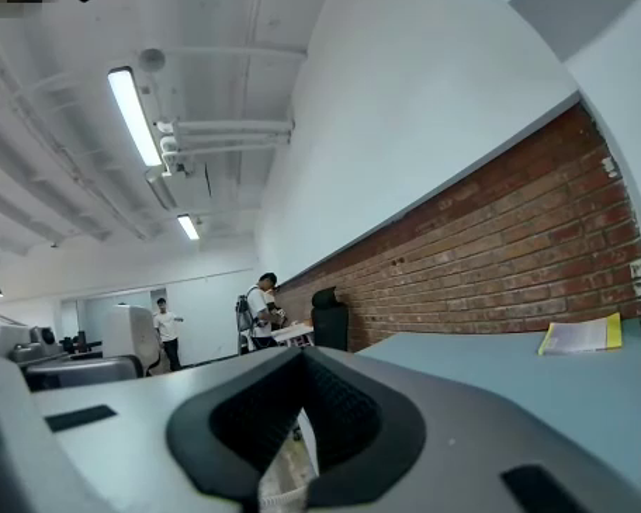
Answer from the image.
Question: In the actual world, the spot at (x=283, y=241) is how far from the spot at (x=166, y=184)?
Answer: Going straight from the spot at (x=283, y=241) to the spot at (x=166, y=184) covers 1.73 m.

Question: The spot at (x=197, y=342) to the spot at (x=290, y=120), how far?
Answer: The distance separating the spot at (x=197, y=342) and the spot at (x=290, y=120) is roughly 4.84 m.

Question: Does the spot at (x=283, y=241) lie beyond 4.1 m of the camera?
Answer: no

